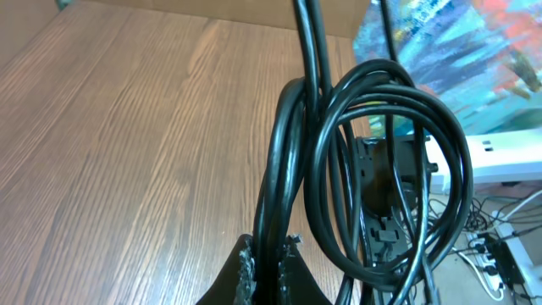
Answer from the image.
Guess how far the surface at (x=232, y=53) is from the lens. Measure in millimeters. 705 mm.
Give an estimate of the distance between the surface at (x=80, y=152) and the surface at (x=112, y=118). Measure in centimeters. 8.9 cm.
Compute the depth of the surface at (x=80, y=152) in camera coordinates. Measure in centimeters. 48.9 cm.
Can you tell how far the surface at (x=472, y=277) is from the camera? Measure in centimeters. 133.0 cm.
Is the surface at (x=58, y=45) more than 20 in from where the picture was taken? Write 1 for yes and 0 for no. 1
